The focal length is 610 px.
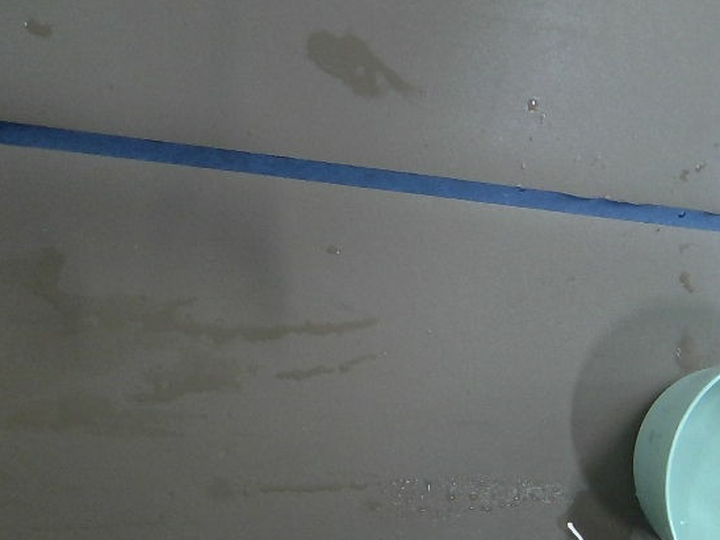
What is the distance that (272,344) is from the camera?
28.1 centimetres

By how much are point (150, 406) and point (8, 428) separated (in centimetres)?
5.8

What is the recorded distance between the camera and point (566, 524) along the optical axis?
0.295 meters

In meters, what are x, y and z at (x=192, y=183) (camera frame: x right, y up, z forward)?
(-0.076, 0.039, 0.281)

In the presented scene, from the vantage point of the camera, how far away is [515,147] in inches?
12.01

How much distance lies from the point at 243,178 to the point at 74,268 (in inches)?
3.31

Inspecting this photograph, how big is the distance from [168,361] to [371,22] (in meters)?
0.186

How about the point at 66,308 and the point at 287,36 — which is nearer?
the point at 66,308

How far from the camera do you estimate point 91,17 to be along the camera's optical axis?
0.918 ft

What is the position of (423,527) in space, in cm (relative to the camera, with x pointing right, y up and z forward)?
(3.0, -12.2, 28.5)

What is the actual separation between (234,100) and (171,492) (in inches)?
7.06

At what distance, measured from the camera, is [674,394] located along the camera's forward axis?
11.31 inches

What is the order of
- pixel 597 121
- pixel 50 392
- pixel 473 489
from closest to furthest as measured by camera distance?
pixel 50 392 < pixel 473 489 < pixel 597 121

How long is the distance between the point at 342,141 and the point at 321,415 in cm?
13.0

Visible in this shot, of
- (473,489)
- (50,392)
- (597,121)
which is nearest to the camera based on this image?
(50,392)

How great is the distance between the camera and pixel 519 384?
0.973 feet

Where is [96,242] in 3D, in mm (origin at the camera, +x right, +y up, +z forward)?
(-116, 12, 273)

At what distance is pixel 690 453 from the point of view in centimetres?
29.8

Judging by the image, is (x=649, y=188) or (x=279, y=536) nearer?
(x=279, y=536)

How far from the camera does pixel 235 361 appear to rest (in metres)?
0.278

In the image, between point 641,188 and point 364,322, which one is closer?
point 364,322

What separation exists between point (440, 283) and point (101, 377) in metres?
0.159

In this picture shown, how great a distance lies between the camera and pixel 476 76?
305 mm
